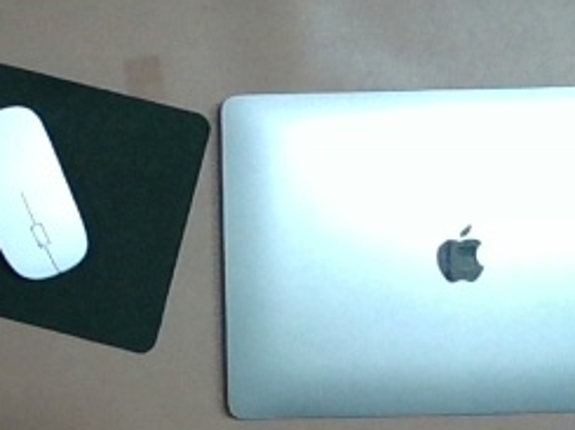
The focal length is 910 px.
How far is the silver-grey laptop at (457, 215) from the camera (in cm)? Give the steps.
Actual size ≈ 20.8 cm
Edge pixels: (455, 92), (462, 411)
Size in the image = √((462 - 455)² + (411 - 92)²) = 319 px
Depth = focal length · actual size / size in the image = 910 · 20.8 / 319 = 59.3 cm
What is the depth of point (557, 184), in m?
0.586
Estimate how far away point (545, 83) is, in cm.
59.0
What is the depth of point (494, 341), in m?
0.595
